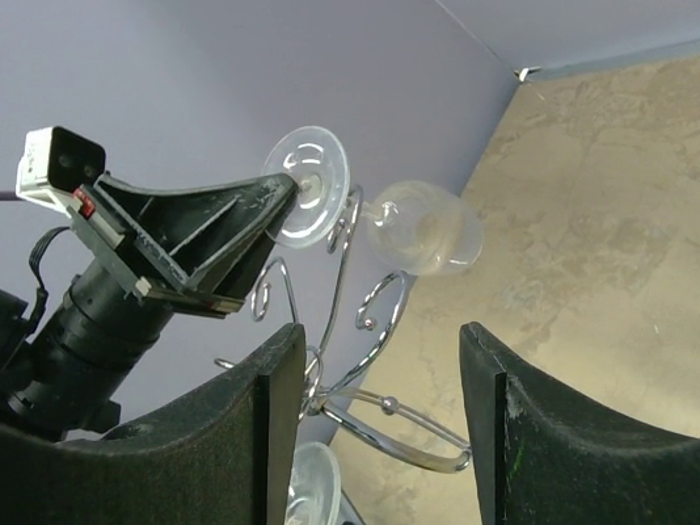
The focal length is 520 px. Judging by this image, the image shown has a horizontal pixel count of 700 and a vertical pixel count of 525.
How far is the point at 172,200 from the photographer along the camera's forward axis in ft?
1.01

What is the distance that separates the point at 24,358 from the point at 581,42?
2.511 ft

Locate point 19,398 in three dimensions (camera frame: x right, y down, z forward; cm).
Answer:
(-19.5, 8.0, 31.3)

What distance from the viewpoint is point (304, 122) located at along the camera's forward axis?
0.78 m

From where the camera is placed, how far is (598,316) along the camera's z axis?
525 millimetres

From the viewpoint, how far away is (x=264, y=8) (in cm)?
73.3

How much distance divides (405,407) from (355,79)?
0.49m

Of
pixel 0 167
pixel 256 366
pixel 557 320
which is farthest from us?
pixel 0 167

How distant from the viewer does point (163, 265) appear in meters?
0.29

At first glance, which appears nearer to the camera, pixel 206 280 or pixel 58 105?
pixel 206 280

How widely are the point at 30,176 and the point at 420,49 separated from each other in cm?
65.1

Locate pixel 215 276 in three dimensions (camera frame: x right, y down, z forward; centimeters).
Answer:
(-7.4, 0.8, 29.0)

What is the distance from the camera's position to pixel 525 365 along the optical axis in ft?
0.34

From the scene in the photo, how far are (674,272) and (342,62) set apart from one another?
1.790 ft

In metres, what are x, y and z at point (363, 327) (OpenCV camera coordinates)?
(0.024, 0.108, 0.856)

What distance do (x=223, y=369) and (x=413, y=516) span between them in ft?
1.19

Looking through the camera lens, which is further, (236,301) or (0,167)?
(0,167)

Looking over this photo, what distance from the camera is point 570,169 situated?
66.0cm

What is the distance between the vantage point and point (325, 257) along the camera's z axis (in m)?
0.83

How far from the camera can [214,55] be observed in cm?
72.4

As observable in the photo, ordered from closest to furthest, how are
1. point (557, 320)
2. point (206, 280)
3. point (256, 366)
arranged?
1. point (256, 366)
2. point (206, 280)
3. point (557, 320)

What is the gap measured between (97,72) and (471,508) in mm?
699

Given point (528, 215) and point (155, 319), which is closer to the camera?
point (155, 319)
